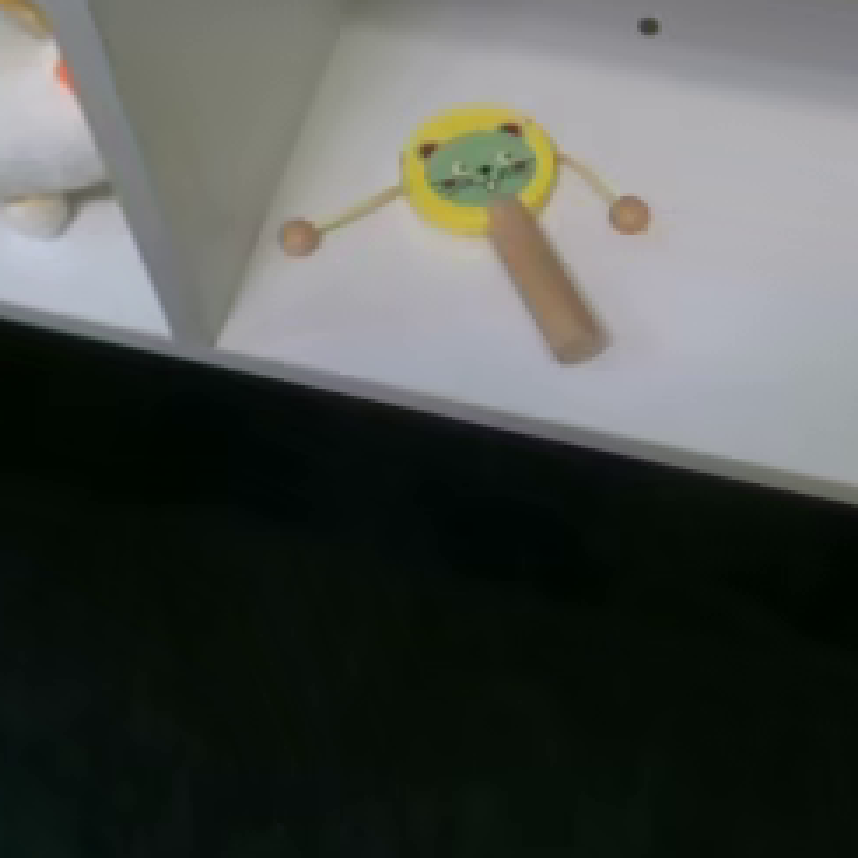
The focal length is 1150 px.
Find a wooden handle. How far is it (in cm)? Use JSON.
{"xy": [572, 330], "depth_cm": 34.4}
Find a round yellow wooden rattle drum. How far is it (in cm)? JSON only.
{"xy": [478, 159], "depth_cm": 37.8}
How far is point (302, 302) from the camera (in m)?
0.359
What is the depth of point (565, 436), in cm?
34.1
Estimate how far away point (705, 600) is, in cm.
39.7
